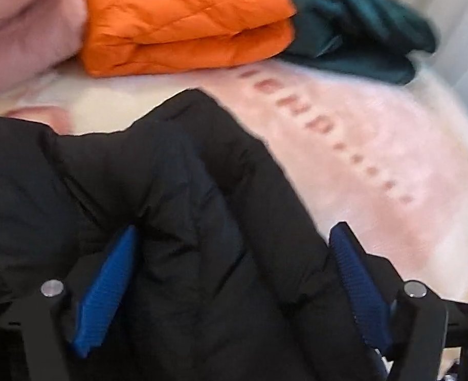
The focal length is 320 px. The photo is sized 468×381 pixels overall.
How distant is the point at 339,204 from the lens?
0.842 ft

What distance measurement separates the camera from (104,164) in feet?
0.36

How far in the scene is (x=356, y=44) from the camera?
35.5 cm

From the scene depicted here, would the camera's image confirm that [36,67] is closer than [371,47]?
Yes

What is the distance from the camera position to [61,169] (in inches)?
4.24

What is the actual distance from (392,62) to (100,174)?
0.41 metres

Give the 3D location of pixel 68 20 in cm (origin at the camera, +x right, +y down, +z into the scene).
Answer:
(-15.3, -14.8, 22.7)

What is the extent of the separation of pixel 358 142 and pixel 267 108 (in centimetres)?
9.6

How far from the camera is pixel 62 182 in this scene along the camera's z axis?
4.24 inches

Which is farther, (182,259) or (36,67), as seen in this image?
(36,67)

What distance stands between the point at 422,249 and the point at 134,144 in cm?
26.3

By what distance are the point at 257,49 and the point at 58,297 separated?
0.31 meters

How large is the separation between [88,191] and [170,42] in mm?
217

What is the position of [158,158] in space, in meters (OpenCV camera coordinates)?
(-0.026, -0.011, 0.106)

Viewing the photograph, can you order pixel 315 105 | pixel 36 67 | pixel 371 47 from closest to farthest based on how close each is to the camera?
pixel 36 67
pixel 315 105
pixel 371 47

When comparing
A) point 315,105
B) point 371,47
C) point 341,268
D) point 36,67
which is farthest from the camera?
point 371,47

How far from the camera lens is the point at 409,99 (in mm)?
383

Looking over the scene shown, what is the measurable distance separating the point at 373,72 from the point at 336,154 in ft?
0.56

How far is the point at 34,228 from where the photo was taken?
0.09 meters

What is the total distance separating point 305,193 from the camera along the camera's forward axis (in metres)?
0.26

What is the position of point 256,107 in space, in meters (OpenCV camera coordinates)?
(0.022, -0.080, 0.295)

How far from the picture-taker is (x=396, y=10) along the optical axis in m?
0.33

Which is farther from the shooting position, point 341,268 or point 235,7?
point 235,7
